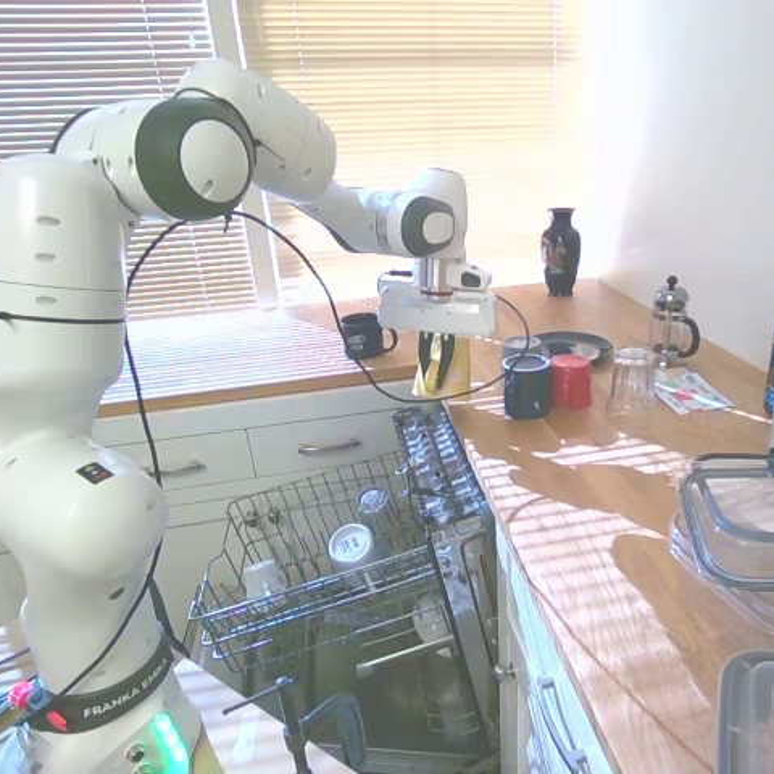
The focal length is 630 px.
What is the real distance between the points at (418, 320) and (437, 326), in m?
0.034
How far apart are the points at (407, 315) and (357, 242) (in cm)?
15.5
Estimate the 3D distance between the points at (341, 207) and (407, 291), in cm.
17.6
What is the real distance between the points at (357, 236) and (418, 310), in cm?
16.6
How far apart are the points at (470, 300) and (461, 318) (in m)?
0.032
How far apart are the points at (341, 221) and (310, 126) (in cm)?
24.5
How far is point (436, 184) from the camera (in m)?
0.932
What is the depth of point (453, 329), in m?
1.033
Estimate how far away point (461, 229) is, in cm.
98.0
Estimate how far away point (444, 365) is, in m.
1.064
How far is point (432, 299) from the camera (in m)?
1.028
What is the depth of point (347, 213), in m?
0.929
